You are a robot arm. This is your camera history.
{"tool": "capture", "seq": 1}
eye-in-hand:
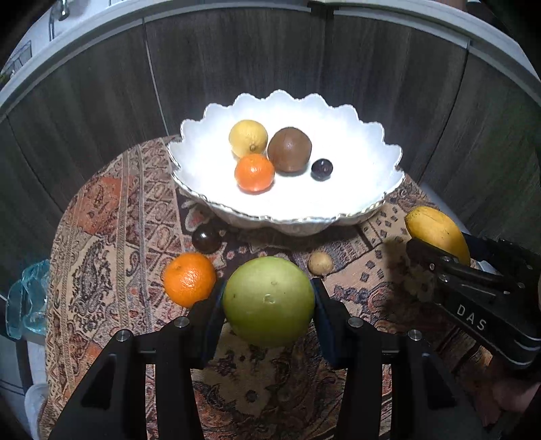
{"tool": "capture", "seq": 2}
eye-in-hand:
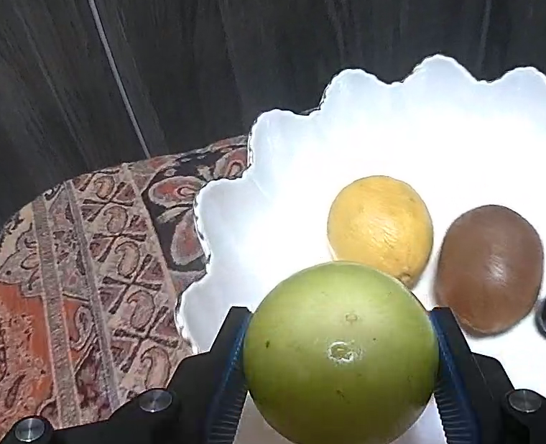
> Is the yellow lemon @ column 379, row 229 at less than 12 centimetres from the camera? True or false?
False
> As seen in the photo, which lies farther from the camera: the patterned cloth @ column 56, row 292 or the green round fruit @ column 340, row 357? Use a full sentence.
Between the patterned cloth @ column 56, row 292 and the green round fruit @ column 340, row 357, the one lying at greater depth is the patterned cloth.
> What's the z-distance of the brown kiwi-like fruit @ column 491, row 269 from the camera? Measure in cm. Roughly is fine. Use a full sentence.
The brown kiwi-like fruit @ column 491, row 269 lies at roughly 18 centimetres from the camera.
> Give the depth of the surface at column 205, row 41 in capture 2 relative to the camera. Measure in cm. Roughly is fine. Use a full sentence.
Relative to the camera, the surface at column 205, row 41 in capture 2 sits at a depth of 38 centimetres.
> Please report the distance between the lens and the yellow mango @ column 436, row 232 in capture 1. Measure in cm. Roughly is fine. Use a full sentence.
The z-distance from the camera to the yellow mango @ column 436, row 232 in capture 1 is 12 centimetres.
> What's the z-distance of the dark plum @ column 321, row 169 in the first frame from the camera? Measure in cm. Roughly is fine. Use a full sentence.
The camera is separated from the dark plum @ column 321, row 169 in the first frame by 24 centimetres.
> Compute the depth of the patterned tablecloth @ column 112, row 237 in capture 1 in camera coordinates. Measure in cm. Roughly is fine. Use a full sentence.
The z-distance from the camera to the patterned tablecloth @ column 112, row 237 in capture 1 is 21 centimetres.
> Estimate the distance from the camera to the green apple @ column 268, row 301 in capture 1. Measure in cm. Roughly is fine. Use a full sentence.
The green apple @ column 268, row 301 in capture 1 has a depth from the camera of 9 centimetres.
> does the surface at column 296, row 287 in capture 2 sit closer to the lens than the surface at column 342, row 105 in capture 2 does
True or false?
True
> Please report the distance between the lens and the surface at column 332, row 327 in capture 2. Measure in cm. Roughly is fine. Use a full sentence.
The camera sees the surface at column 332, row 327 in capture 2 at a depth of 9 centimetres.
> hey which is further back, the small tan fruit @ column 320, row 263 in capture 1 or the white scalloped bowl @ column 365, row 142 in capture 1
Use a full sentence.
Depth comparison of the small tan fruit @ column 320, row 263 in capture 1 and the white scalloped bowl @ column 365, row 142 in capture 1: the farther is the white scalloped bowl.
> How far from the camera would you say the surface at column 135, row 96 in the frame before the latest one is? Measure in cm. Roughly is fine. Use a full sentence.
The range from the camera to the surface at column 135, row 96 in the frame before the latest one is 32 centimetres.
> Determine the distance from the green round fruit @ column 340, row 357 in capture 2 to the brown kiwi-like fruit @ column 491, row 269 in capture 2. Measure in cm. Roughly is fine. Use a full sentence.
A straight line from the green round fruit @ column 340, row 357 in capture 2 to the brown kiwi-like fruit @ column 491, row 269 in capture 2 would be 13 centimetres long.
